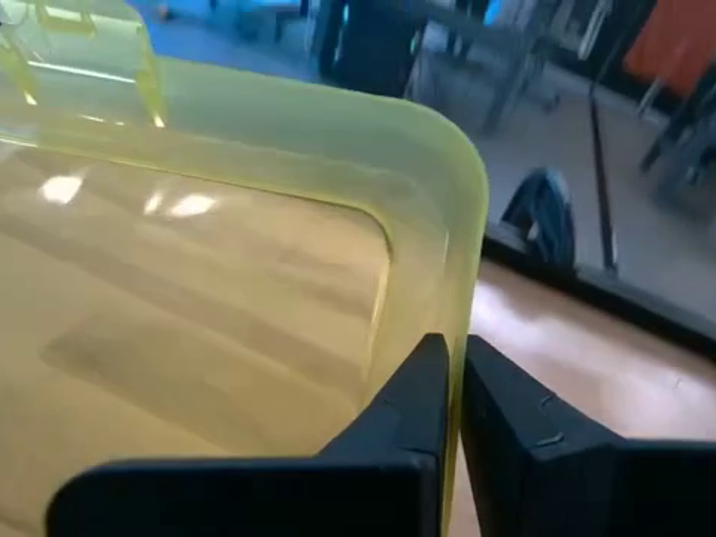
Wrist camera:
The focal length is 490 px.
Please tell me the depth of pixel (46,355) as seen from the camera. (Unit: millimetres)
Depth: 190mm.
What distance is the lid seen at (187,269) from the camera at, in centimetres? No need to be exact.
That's 24cm.
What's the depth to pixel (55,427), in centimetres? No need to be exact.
Its depth is about 17cm.
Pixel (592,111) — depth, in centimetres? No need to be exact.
The depth is 369cm.
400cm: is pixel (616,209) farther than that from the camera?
nope
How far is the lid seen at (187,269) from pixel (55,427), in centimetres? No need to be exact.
9cm or so.
